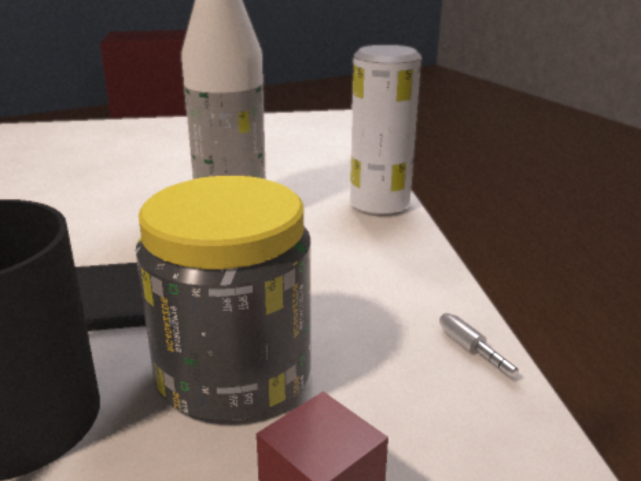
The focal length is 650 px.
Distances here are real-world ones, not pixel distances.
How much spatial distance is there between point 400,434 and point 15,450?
0.181m

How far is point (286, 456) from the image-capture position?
258 mm

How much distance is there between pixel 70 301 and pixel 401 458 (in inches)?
6.80

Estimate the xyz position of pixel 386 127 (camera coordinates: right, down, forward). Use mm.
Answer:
(52, -90, 514)

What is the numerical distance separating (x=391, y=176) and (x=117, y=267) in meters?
0.229

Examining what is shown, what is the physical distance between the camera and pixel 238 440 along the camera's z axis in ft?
1.048

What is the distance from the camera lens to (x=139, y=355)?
0.379m

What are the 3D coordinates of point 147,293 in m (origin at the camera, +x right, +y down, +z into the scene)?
(-0.083, 0.025, 0.309)

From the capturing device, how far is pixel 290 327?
1.042 feet

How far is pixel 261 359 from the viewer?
0.313 metres

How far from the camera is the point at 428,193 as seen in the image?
102.33 inches

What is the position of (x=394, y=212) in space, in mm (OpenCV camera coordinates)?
(63, -24, 550)

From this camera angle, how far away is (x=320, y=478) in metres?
0.249

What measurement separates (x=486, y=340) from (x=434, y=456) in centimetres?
9.5

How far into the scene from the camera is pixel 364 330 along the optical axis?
1.326 feet

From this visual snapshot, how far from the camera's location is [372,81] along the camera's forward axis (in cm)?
50.1
